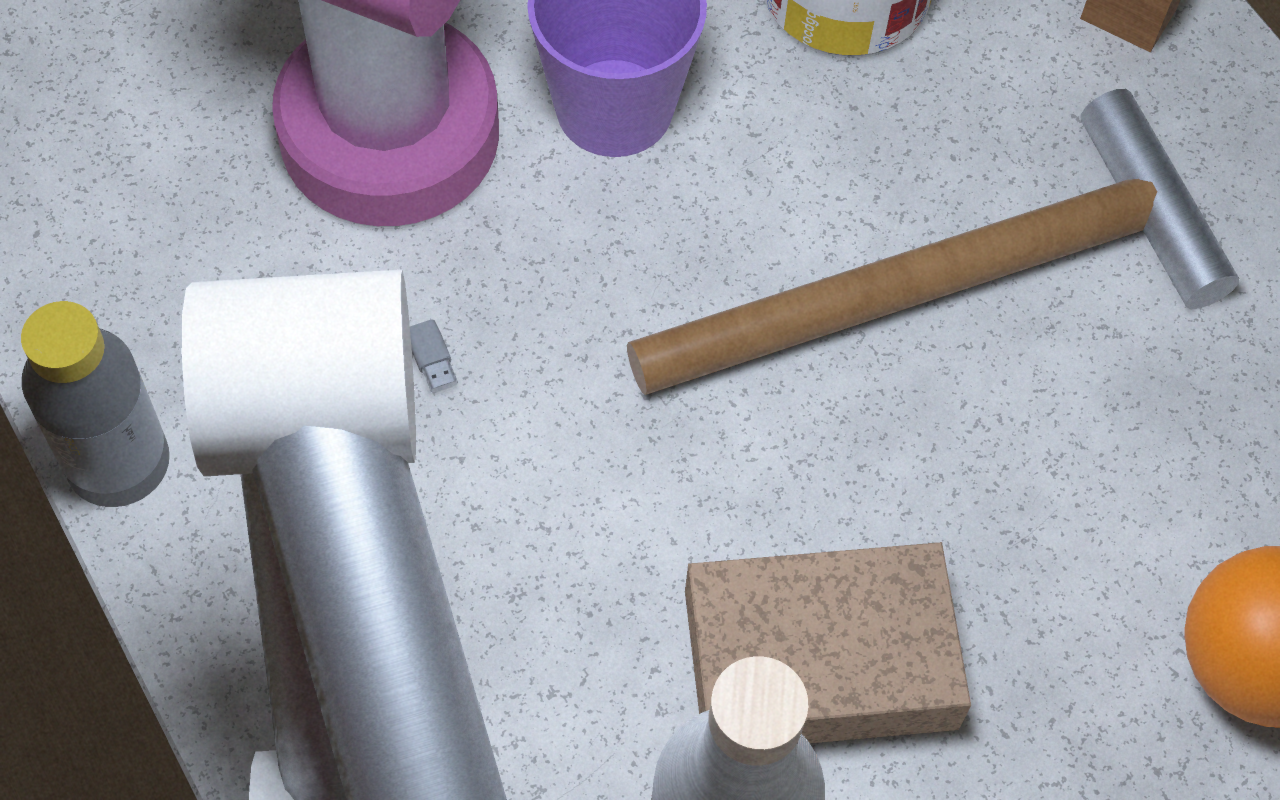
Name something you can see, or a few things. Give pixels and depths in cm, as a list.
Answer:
- plug (432, 355): 95.5 cm
- box (838, 635): 87.3 cm

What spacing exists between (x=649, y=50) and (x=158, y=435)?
0.302 metres

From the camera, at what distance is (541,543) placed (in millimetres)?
924

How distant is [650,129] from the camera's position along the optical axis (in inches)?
39.25

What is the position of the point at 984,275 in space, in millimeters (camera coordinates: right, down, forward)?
(159, -57, 972)

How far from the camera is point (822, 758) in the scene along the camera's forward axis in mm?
884

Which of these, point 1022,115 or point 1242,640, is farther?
point 1022,115

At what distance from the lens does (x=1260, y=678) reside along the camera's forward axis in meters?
0.846

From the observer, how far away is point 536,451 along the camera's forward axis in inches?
37.17

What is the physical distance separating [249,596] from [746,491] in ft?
0.727

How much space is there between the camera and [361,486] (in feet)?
2.168

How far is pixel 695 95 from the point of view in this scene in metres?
1.033

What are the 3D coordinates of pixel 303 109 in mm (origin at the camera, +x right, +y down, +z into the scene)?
(-156, -135, 981)

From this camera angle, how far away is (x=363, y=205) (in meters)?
0.975

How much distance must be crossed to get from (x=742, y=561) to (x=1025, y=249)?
0.690ft

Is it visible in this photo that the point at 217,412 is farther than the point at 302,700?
No

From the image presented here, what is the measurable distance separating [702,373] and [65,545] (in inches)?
39.04

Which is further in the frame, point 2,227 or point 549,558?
point 2,227
